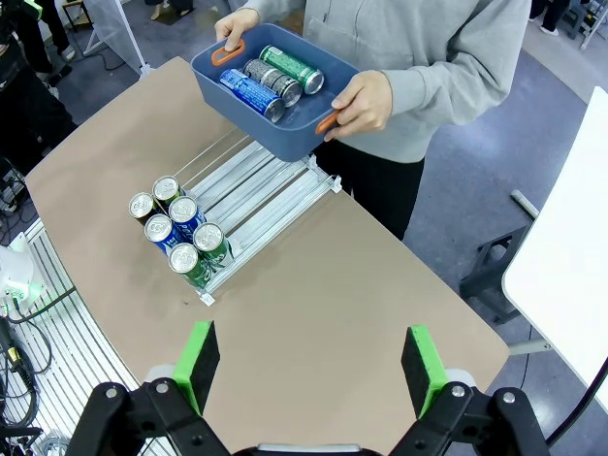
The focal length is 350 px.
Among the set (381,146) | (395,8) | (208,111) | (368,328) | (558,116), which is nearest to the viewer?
(395,8)

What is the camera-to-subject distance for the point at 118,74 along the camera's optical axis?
2.040 m

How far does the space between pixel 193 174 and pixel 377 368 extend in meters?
0.580

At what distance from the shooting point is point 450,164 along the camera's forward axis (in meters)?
1.873

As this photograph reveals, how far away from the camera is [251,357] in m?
0.632

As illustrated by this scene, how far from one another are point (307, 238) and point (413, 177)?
362 millimetres

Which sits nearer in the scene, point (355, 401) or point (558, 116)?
point (355, 401)

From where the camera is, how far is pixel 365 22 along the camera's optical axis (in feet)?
1.792

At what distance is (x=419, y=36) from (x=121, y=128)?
2.482ft

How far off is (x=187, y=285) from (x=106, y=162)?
1.337ft

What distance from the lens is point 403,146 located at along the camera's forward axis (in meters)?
0.739

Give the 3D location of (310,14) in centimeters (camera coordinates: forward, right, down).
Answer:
(62.1, 1.4, -43.6)

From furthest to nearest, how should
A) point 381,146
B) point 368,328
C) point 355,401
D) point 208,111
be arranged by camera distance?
point 208,111
point 381,146
point 368,328
point 355,401

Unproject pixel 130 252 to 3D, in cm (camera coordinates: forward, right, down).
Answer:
(70.2, -38.2, 5.3)

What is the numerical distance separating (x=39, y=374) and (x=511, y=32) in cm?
131.6

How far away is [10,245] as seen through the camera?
2.668 feet

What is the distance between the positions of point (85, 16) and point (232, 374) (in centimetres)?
326.7

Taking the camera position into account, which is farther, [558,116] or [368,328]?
[558,116]

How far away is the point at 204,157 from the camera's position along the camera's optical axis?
792 mm

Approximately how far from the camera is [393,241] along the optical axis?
728 mm

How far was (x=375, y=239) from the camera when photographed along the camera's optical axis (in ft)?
2.387

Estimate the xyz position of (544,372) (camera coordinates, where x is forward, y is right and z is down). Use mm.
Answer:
(1454, 1302, 773)

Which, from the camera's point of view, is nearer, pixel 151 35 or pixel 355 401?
pixel 355 401
